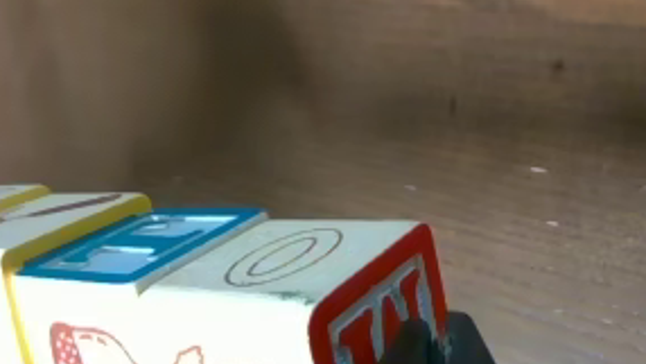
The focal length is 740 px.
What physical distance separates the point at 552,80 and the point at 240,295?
0.174 m

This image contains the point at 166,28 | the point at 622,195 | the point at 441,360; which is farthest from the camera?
the point at 166,28

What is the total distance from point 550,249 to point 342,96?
9.9 centimetres

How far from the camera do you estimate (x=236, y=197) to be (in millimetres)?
294

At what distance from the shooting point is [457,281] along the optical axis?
24.1cm

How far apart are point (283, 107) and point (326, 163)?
32mm

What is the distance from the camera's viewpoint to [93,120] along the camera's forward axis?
34.4 cm

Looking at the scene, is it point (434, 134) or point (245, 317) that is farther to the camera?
point (434, 134)

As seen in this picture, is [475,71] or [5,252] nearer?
[5,252]

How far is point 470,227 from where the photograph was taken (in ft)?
0.793

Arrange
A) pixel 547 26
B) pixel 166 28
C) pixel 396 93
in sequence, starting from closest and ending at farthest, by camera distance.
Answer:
pixel 547 26, pixel 396 93, pixel 166 28

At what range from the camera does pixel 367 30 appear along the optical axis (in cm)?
28.0

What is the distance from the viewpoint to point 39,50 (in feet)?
1.234

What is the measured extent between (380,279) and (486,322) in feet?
0.468

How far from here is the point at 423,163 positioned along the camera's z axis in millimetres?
256

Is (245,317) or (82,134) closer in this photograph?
(245,317)

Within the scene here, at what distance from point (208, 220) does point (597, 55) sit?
157 mm

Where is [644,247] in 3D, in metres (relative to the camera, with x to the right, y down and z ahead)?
(0.097, 0.020, 0.212)

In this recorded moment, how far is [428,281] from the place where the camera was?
0.365ft

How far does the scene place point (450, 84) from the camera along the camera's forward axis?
257 mm

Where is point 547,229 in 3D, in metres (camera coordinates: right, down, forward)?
(0.072, 0.015, 0.228)

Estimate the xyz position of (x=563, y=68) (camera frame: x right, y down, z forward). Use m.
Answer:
(0.081, -0.038, 0.236)

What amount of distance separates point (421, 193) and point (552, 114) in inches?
2.06
